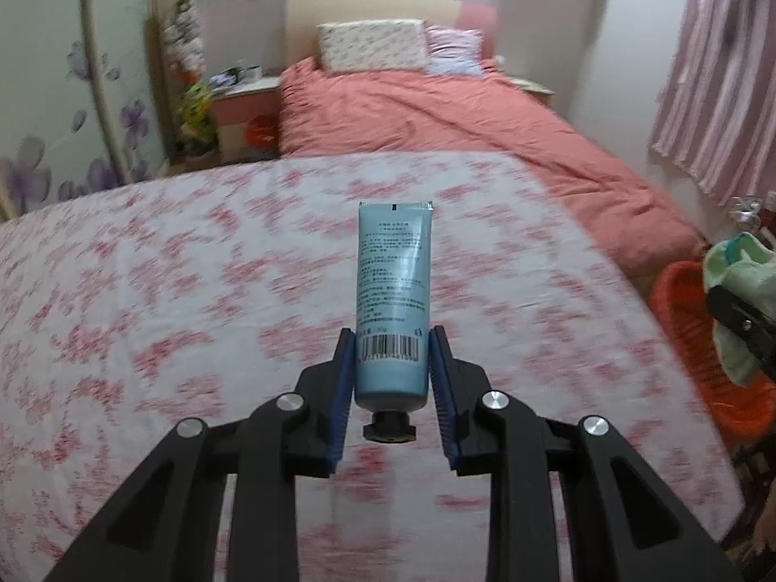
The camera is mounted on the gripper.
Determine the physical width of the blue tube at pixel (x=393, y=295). 2.5 centimetres
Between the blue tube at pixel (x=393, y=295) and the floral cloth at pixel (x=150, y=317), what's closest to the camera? the blue tube
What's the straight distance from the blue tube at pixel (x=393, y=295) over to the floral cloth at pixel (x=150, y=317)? 22.8 centimetres
